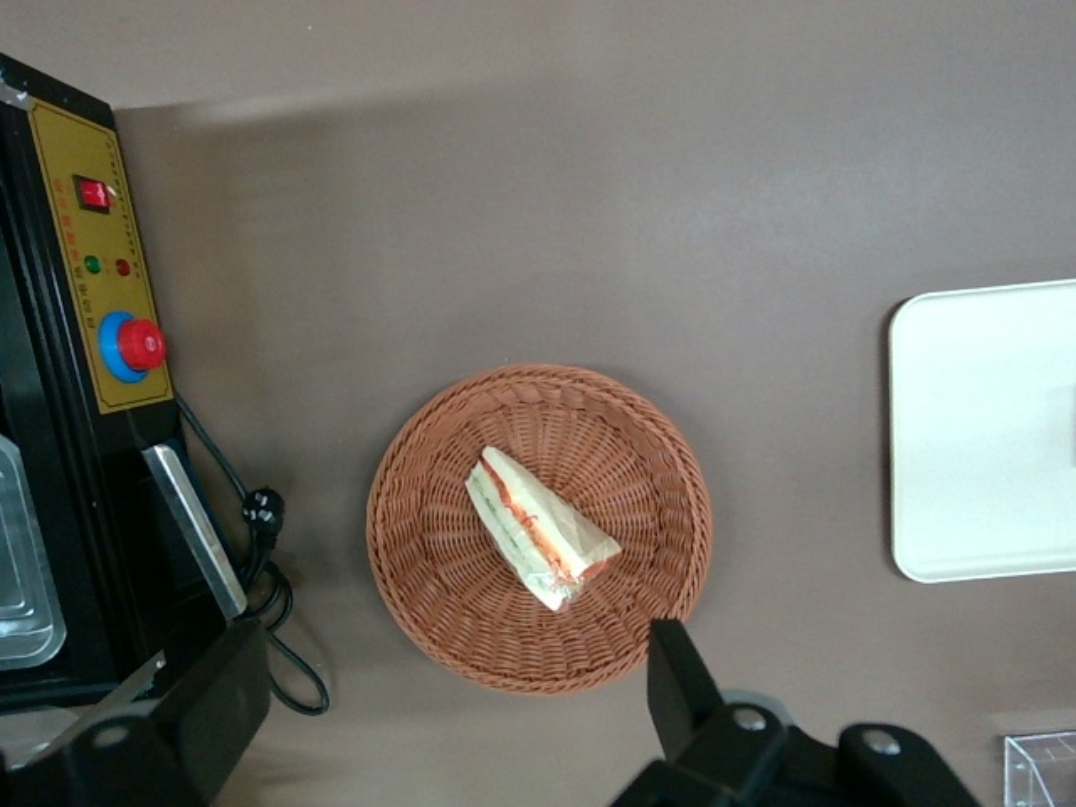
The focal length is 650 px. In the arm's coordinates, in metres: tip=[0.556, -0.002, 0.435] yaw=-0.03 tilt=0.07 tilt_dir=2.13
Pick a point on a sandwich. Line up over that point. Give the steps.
Sandwich: at (538, 532)
Spot straight below the gripper: (543, 419)
Offset right in the image ≈ -0.003 m
Offset up in the image ≈ -0.077 m
Image right, in the arm's axes = (cos(yaw), sin(yaw)) = (cos(-0.03), sin(-0.03)) = (1.000, -0.030)
Image up, in the arm's axes = (-sin(yaw), cos(yaw)) = (0.030, 1.000)
Move = offset right × image right + offset up × image up = -0.003 × (1.000, -0.030) + (-0.077) × (0.030, 1.000) = (-0.005, -0.077) m
Target = tip + move = (0.556, -0.002) + (-0.005, -0.077) = (0.551, -0.079) m
Length of the move = √((-0.005)² + (-0.077)²) = 0.077 m
Already lined up (within 0.02 m)? 0.077 ≥ 0.02, so no
